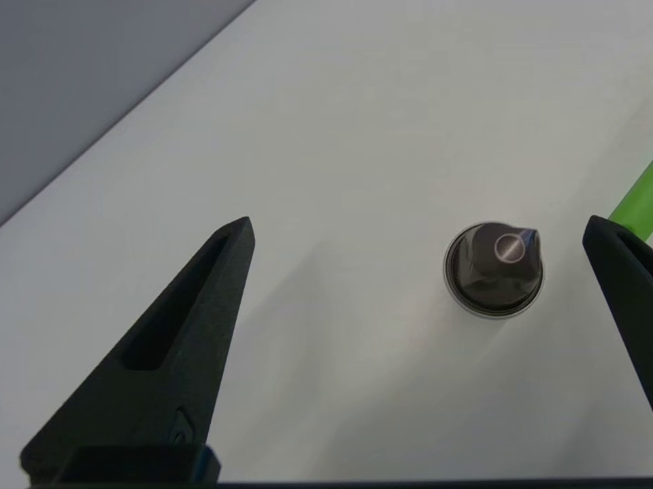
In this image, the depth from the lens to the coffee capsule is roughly 14.1cm.
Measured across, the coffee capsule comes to 3.7cm.
